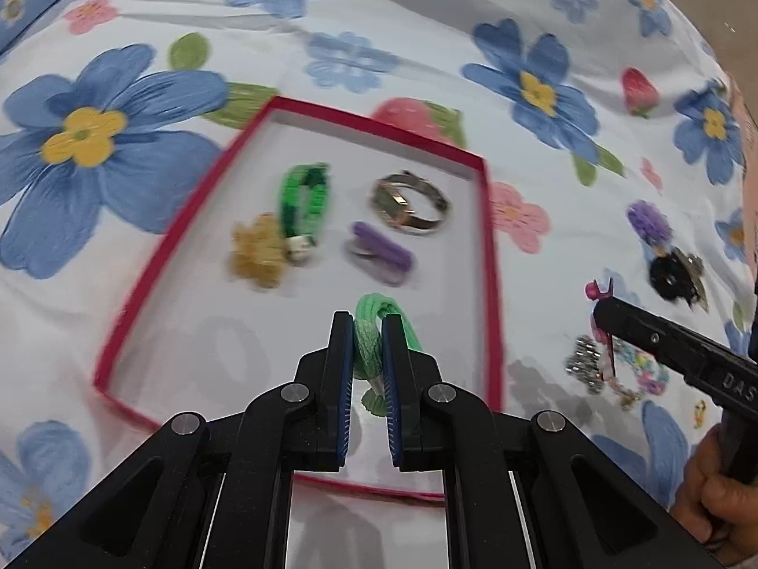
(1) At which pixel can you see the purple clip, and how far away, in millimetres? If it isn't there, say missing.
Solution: (383,252), 235 mm
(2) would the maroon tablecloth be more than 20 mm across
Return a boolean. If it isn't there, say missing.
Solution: missing
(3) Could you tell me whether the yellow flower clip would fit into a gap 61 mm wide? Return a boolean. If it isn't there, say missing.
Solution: True
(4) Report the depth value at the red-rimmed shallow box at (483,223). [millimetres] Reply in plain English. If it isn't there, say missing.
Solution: The distance from the camera to the red-rimmed shallow box at (483,223) is 280 mm.
